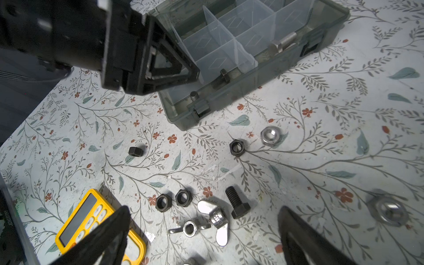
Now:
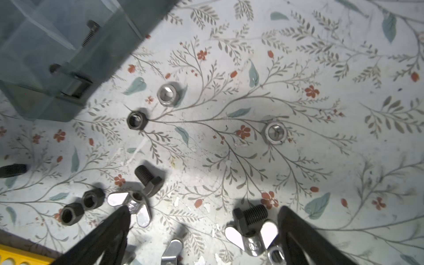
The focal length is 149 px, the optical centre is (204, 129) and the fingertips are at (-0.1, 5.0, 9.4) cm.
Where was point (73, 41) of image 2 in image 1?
[205, 79]
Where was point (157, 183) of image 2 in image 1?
[247, 209]
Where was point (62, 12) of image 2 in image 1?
[211, 62]
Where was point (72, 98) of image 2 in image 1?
[196, 116]
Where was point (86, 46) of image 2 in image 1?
[219, 85]
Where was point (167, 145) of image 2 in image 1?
[257, 178]
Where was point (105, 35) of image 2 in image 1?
[239, 82]
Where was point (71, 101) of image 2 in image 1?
[194, 118]
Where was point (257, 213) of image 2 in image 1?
out of view
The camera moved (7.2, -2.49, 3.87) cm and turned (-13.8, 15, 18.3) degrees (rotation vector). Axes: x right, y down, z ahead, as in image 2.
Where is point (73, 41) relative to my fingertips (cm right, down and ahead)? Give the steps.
In image 1: (205, 79)
Lens distortion: small
Without the rotation = (205, 79) rotated by (13.8, -15, -18.3) degrees = (138, 41)
Shift in x = 138 - 73 = 65 px
Pixels from centre = 138 - 204 = -66 px
Depth = (focal length * move right - pixels from centre * move ahead) / shift = (149 * 7.2 - (-66) * 3.87) / 65 = (1072.8 - (-255.42)) / 65 = 1328.22 / 65 = 20.4 cm
Right of the camera: about -18.0 cm
Down from the camera: about -11.3 cm
Offset = (right, down, depth) - fingertips = (-18.0, -11.3, 20.4) - (-0.1, 5.0, 9.4) = (-17.9, -16.3, 11.0) cm
Between the fingers? no
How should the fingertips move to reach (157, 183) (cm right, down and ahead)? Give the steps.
In image 1: (247, 209)
Lens distortion: small
Without the rotation = (247, 209) rotated by (13.8, -15, -18.3) degrees = (220, 156)
Shift in x = 220 - 157 = 63 px
Pixels from centre = 220 - 204 = 16 px
Depth = (focal length * move right - pixels from centre * move ahead) / shift = (149 * 7.2 - 16 * 3.87) / 63 = (1072.8 - 61.92) / 63 = 1010.88 / 63 = 16.0 cm
Right of the camera: about -5.0 cm
Down from the camera: about 5.5 cm
Offset = (right, down, depth) - fingertips = (-5.0, 5.5, 16.0) - (-0.1, 5.0, 9.4) = (-4.9, 0.5, 6.6) cm
Between the fingers? no
